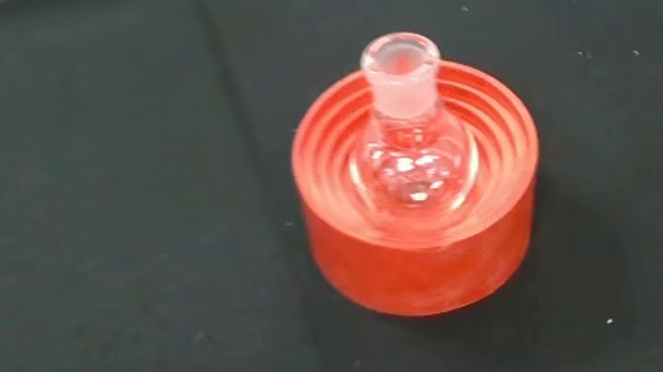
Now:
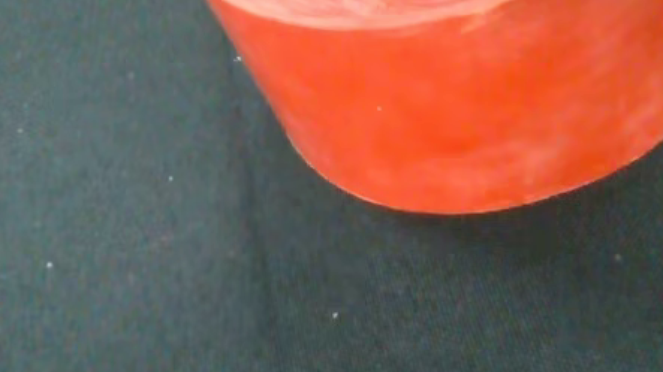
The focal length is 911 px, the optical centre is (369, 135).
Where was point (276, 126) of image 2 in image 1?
[314, 262]
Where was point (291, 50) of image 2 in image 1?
[359, 248]
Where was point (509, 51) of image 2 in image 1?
[451, 257]
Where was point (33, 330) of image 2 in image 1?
[198, 365]
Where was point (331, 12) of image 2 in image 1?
[376, 232]
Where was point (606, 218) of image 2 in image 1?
[478, 320]
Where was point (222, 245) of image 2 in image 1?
[294, 325]
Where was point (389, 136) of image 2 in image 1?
[391, 283]
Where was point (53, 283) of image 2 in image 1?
[203, 341]
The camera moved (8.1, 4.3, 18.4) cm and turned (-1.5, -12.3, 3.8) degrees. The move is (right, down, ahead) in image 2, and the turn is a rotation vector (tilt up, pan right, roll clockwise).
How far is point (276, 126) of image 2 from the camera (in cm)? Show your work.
Same point in image 1: (314, 262)
Lens distortion: small
Without the rotation = (314, 262) rotated by (1.5, 12.3, -3.8) degrees = (518, 236)
Disparity in x = 518 - 276 = 242 px
Pixels from centre = 518 - 369 = 149 px
Depth = (focal length * move right - pixels from centre * move ahead) / disparity = (911 * 8.1 - 149 * 18.4) / 242 = (7379.1 - 2741.6) / 242 = 4637.5 / 242 = 19.2 cm
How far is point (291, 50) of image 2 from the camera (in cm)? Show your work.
Same point in image 1: (359, 248)
Lens distortion: small
Without the rotation = (359, 248) rotated by (1.5, 12.3, -3.8) degrees = (564, 220)
Disparity in x = 564 - 291 = 273 px
Pixels from centre = 564 - 369 = 195 px
Depth = (focal length * move right - pixels from centre * move ahead) / disparity = (911 * 8.1 - 195 * 18.4) / 273 = (7379.1 - 3588) / 273 = 3791.1 / 273 = 13.9 cm
